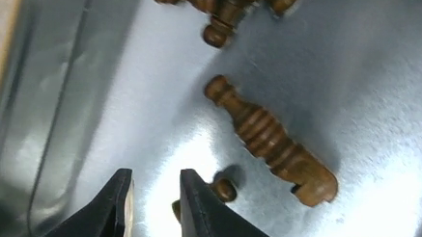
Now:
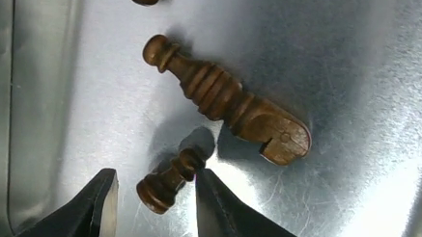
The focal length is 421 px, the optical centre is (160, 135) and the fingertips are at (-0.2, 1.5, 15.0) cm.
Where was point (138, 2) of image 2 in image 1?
[209, 43]
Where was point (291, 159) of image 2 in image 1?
[318, 202]
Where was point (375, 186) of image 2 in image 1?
[382, 235]
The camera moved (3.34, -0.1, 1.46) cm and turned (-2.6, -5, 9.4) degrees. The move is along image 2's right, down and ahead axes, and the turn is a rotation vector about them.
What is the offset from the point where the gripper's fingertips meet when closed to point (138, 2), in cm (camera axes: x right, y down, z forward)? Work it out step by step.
Same point in image 1: (209, 43)
Lens distortion: small
With the camera's turn undone = (209, 43) rotated by (2.6, 5, -9.4) degrees = (230, 12)
Shift in x = 230 - 138 = 92 px
Pixels from centre = 230 - 160 = 70 px
Depth = (focal length * move right - pixels from centre * move ahead) / shift = (421 * 3.34 - 70 * 1.46) / 92 = (1406.14 - 102.2) / 92 = 1303.94 / 92 = 14.2 cm
Right of the camera = (x - centre x) * depth / focal length = (138 - 160) * 14.2 / 421 = -0.7 cm
Down from the camera = (y - centre y) * depth / focal length = (2 - 135) * 14.2 / 421 = -4.5 cm
From the fingertips = (right, down, depth) - fingertips = (-0.7, -4.5, 14.2) - (-0.2, 1.5, 15.0) = (-0.5, -6.0, -0.8) cm
Between the fingers? no
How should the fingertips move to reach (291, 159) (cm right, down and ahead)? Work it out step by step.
Same point in image 1: (318, 202)
Lens distortion: small
With the camera's turn undone = (318, 202) rotated by (2.6, 5, -9.4) degrees = (368, 154)
Shift in x = 368 - 291 = 77 px
Pixels from centre = 368 - 160 = 208 px
Depth = (focal length * move right - pixels from centre * move ahead) / shift = (421 * 3.34 - 208 * 1.46) / 77 = (1406.14 - 303.68) / 77 = 1102.46 / 77 = 14.3 cm
Right of the camera = (x - centre x) * depth / focal length = (291 - 160) * 14.3 / 421 = 4.4 cm
Down from the camera = (y - centre y) * depth / focal length = (159 - 135) * 14.3 / 421 = 0.8 cm
From the fingertips = (right, down, depth) - fingertips = (4.4, 0.8, 14.3) - (-0.2, 1.5, 15.0) = (4.6, -0.7, -0.7) cm
Between the fingers? maybe
